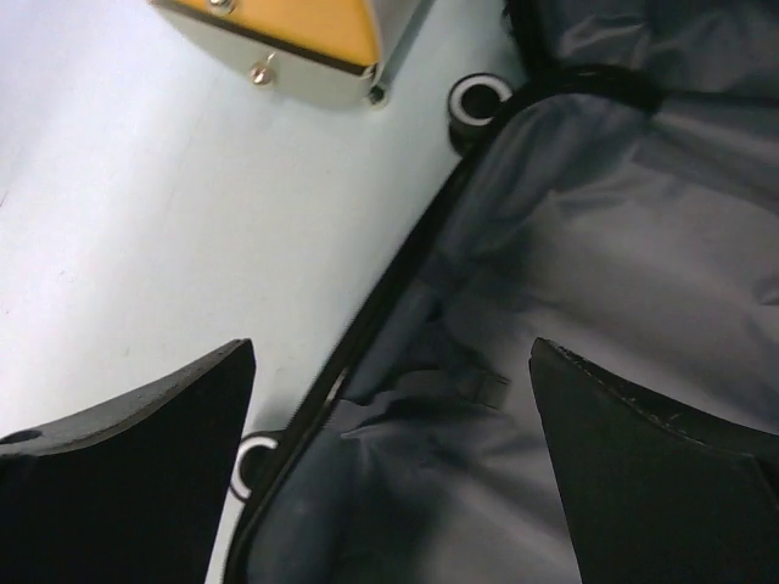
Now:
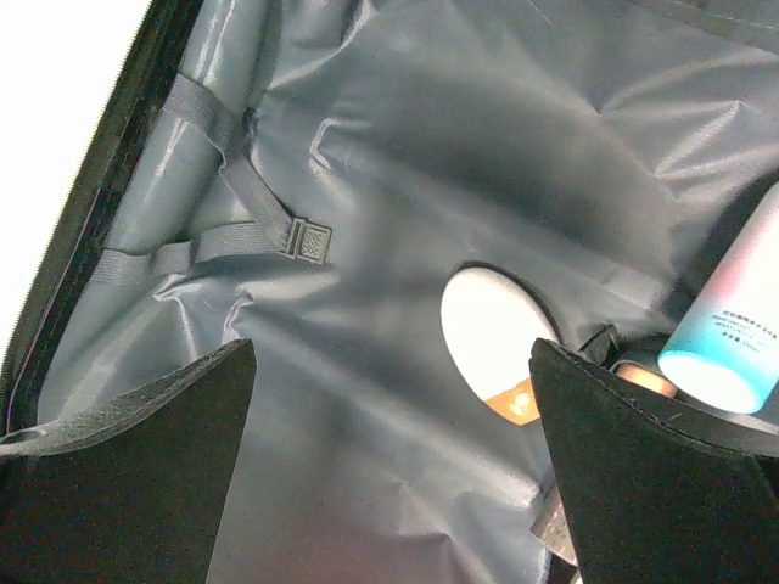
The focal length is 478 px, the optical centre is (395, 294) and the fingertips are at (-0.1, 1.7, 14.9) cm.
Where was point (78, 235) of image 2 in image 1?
[327, 390]
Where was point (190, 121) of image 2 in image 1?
[430, 287]
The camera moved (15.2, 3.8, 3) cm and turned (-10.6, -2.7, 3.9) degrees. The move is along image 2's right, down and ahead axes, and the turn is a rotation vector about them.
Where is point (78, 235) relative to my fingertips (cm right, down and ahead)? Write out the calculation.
Match in image 1: (327, 390)
Lens distortion: small
With the camera's turn undone = (327, 390) rotated by (10.6, 2.7, -3.9) degrees = (355, 304)
Disparity in x = 355 − 78 = 277 px
Pixels from centre = 355 − 395 = -40 px
Depth = (focal length × move right − pixels from centre × move ahead) ÷ disparity = (478 × 15.2 − (-40) × 3) ÷ 277 = (7265.6 − (-120)) ÷ 277 = 7385.6 ÷ 277 = 26.7 cm
Right of the camera ≈ -17.9 cm
Down from the camera ≈ -3.4 cm
Offset = (right, down, depth) − fingertips = (-17.9, -3.4, 26.7) − (-0.1, 1.7, 14.9) = (-17.8, -5.1, 11.8) cm
Would closing now pinch that exact spot? no
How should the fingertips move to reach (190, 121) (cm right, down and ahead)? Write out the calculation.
Match in image 1: (430, 287)
Lens distortion: small
With the camera's turn undone = (430, 287) rotated by (10.6, 2.7, -3.9) degrees = (450, 194)
Disparity in x = 450 − 190 = 260 px
Pixels from centre = 450 − 395 = 55 px
Depth = (focal length × move right − pixels from centre × move ahead) ÷ disparity = (478 × 15.2 − 55 × 3) ÷ 260 = (7265.6 − 165) ÷ 260 = 7100.6 ÷ 260 = 27.3 cm
Right of the camera ≈ -11.8 cm
Down from the camera ≈ -10.0 cm
Offset = (right, down, depth) − fingertips = (-11.8, -10.0, 27.3) − (-0.1, 1.7, 14.9) = (-11.7, -11.7, 12.4) cm
Would closing now pinch that exact spot? no
